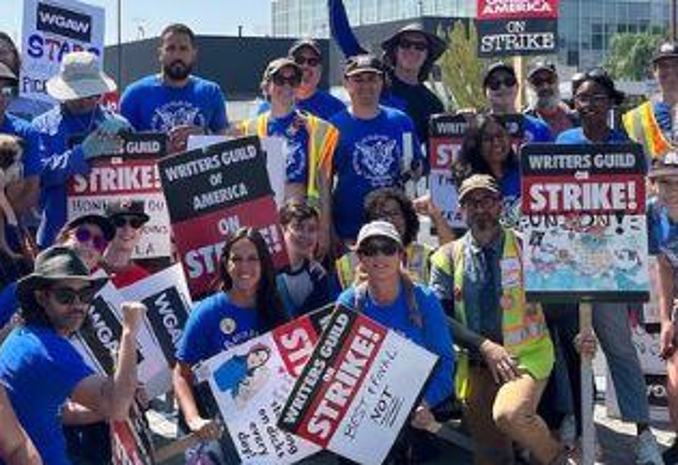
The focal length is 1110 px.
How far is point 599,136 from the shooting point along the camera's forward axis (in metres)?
7.24

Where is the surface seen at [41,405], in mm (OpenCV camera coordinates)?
(-1185, 694, 4359)

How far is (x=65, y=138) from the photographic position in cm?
651

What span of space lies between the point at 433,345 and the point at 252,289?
0.98 metres

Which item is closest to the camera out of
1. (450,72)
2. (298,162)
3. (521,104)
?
(298,162)

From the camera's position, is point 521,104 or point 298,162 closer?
point 298,162

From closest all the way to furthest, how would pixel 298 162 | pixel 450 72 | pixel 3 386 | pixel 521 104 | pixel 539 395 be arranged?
pixel 3 386, pixel 539 395, pixel 298 162, pixel 521 104, pixel 450 72

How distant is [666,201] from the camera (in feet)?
20.0

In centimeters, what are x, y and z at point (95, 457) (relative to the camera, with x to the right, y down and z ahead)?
(-109, 101, 491)

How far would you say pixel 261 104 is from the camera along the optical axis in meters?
8.63

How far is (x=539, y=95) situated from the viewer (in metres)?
8.42

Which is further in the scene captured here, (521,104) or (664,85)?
(521,104)

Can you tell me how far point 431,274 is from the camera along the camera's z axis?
646 cm

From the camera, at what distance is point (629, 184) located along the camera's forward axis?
6073mm

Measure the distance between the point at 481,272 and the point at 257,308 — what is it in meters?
1.24

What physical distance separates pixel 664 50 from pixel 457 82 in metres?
32.2

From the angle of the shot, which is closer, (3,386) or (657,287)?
(3,386)

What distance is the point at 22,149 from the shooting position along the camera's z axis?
242 inches

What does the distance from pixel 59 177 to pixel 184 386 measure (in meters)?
1.51

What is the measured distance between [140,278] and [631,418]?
2.94 metres

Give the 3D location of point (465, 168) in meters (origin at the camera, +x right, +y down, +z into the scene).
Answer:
(0.76, -0.38, 6.83)

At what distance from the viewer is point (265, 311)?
5.93 metres

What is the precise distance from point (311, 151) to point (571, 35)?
77726 millimetres
